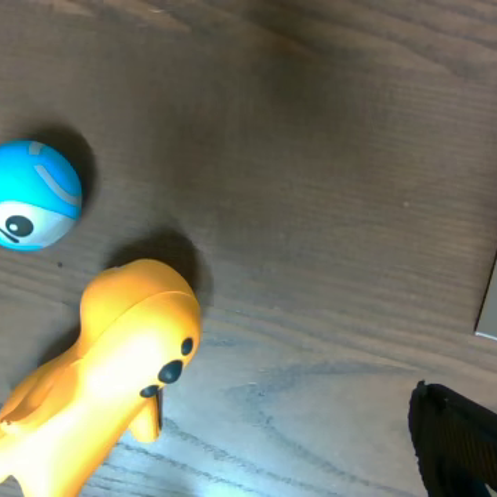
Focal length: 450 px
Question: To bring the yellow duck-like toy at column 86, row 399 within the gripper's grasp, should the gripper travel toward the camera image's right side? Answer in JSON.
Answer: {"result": "no"}

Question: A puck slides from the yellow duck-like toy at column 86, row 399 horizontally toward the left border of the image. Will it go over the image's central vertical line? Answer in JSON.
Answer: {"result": "no"}

